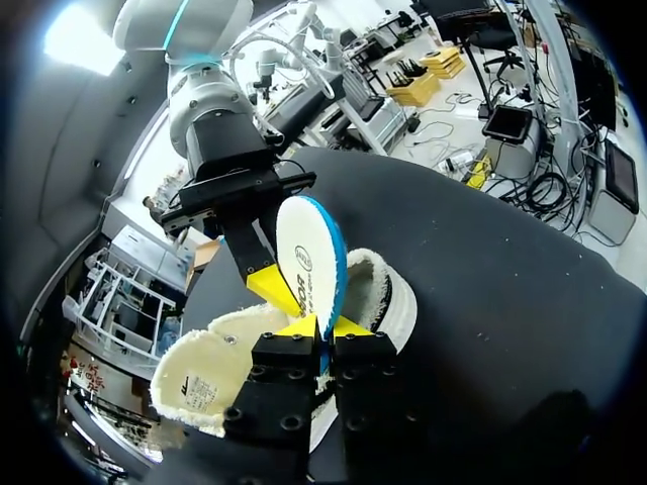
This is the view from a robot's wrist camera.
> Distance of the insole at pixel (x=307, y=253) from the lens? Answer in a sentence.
The depth of the insole at pixel (x=307, y=253) is 99 mm.
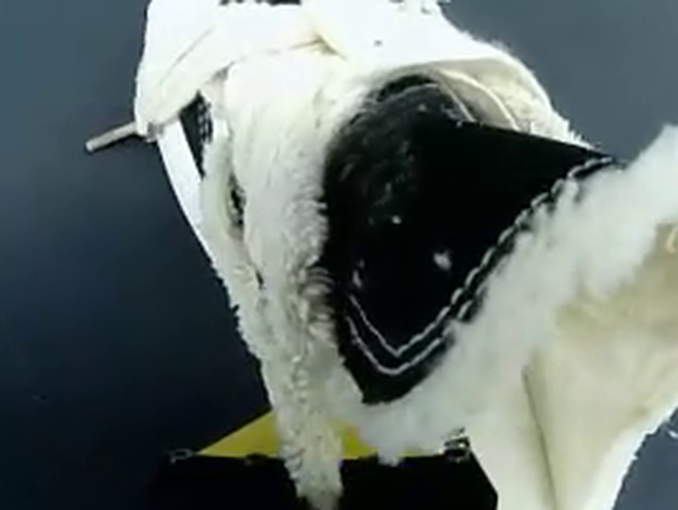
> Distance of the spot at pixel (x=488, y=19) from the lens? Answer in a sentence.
The depth of the spot at pixel (x=488, y=19) is 200 mm.
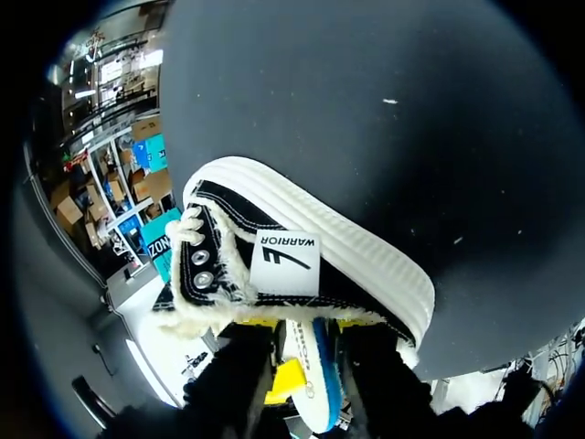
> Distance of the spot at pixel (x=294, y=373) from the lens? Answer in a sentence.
The depth of the spot at pixel (x=294, y=373) is 99 mm.
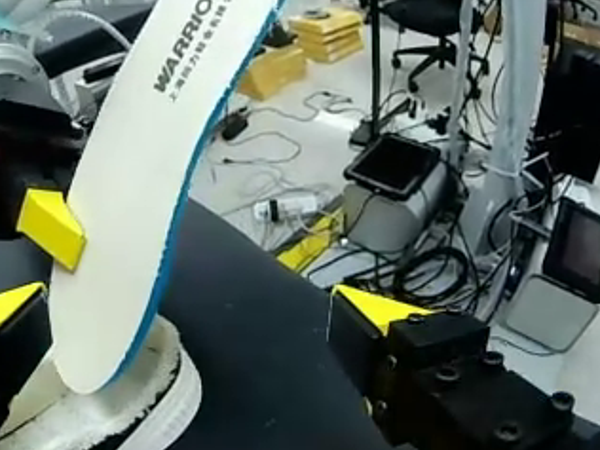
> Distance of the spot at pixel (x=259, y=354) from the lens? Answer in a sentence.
The depth of the spot at pixel (x=259, y=354) is 265 mm.
